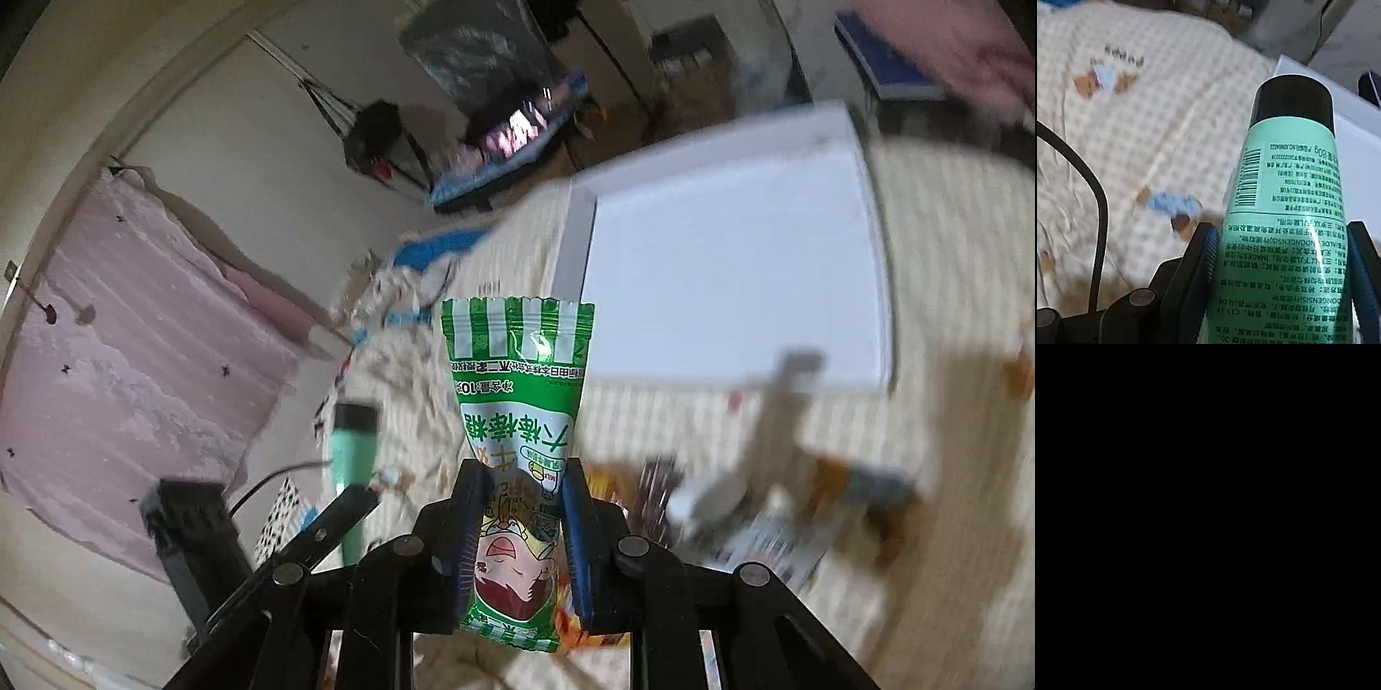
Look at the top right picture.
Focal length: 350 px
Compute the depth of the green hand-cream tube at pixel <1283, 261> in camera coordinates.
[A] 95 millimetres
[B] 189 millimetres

A

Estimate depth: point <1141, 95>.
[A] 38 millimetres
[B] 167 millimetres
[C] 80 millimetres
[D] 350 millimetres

D

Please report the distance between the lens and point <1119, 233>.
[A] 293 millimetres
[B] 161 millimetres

A

